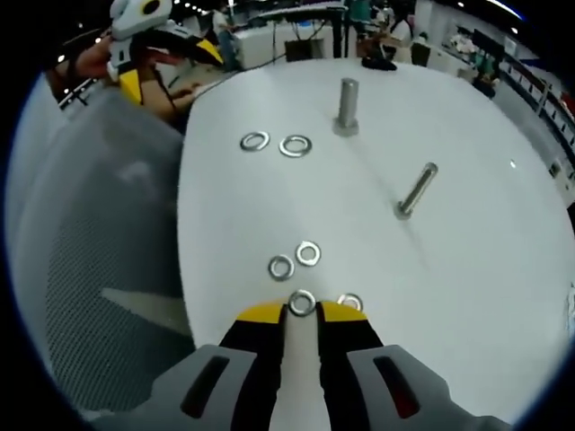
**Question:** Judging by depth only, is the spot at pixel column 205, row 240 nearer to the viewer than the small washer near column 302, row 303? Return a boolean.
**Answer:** False

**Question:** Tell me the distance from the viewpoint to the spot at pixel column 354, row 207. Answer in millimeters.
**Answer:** Approximately 157 millimeters.

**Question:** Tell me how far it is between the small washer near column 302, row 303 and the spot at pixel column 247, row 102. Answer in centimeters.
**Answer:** Approximately 30.3 centimeters.

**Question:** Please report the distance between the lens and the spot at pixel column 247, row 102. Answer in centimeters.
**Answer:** Approximately 26.8 centimeters.

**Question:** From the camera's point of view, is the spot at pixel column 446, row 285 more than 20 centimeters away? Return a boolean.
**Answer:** False

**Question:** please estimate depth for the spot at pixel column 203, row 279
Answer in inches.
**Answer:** It's about 5.4 inches away.

